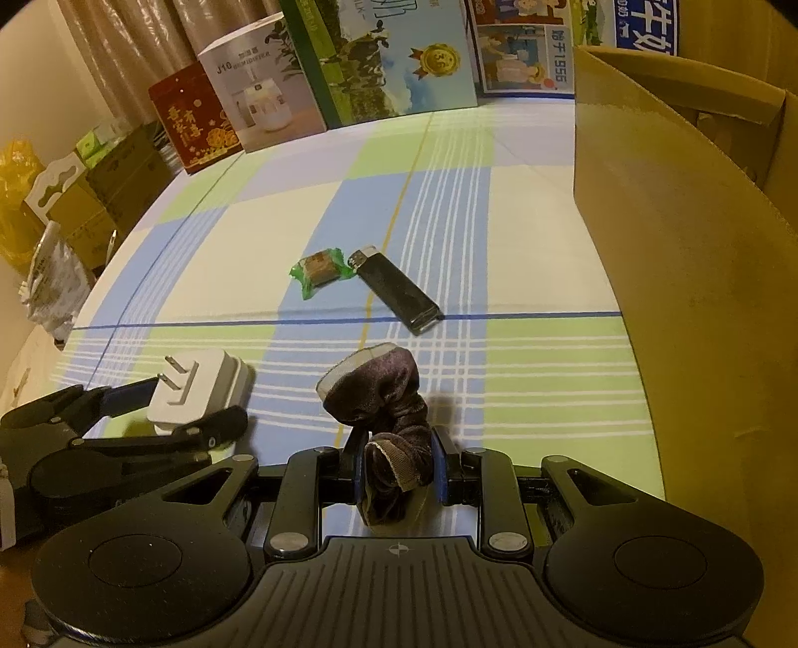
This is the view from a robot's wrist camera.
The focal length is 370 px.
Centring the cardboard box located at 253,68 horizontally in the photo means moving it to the right.
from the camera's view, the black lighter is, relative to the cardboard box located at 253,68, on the right.
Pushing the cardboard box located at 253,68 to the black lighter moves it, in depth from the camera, closer
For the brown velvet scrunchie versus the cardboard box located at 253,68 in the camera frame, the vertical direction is down.
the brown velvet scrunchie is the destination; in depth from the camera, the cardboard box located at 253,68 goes closer
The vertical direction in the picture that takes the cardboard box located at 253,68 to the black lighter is down.
